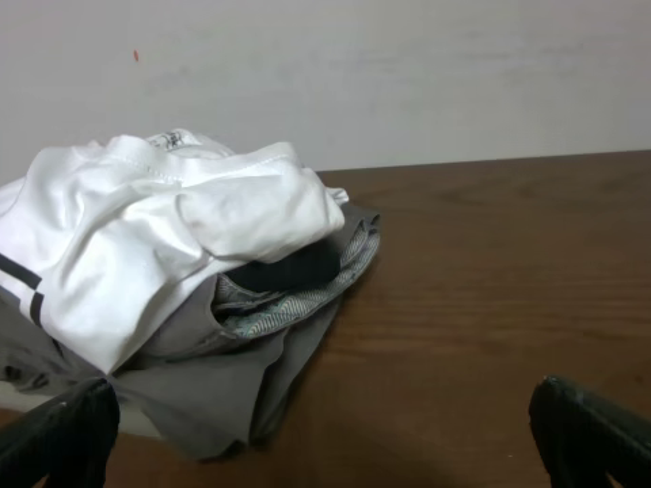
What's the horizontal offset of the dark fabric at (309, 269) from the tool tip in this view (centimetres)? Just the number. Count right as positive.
-1.0
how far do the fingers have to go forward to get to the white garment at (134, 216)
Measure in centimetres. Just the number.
15.2
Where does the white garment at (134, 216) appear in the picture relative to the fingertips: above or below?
above
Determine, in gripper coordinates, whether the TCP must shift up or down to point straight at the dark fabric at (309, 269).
down
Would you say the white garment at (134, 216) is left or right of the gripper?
left
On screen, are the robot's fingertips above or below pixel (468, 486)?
above
